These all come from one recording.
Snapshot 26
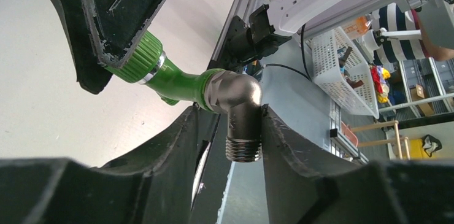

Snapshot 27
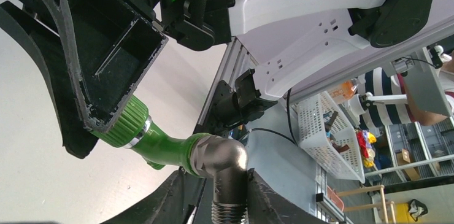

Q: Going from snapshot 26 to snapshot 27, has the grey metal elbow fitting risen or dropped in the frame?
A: dropped
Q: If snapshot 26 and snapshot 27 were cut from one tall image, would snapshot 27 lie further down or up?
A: up
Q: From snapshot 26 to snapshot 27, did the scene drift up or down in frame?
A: down
